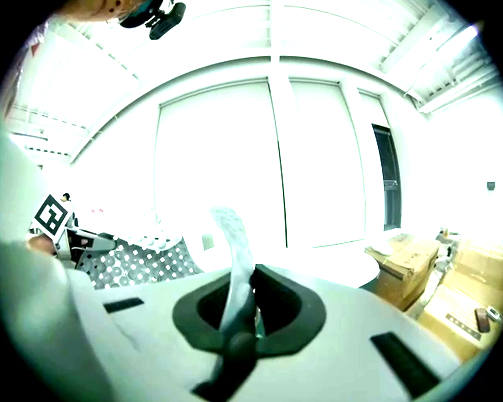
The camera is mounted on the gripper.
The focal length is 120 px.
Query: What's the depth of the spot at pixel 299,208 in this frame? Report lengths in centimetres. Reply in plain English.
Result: Roughly 110.4 centimeters.
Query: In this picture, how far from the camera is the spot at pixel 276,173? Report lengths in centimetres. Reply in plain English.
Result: Its depth is about 127.7 centimeters.
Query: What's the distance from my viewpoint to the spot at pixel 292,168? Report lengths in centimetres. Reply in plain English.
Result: Maybe 110.3 centimeters.
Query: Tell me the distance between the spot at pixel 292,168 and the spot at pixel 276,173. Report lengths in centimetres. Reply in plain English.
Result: Best guess: 21.2 centimeters.
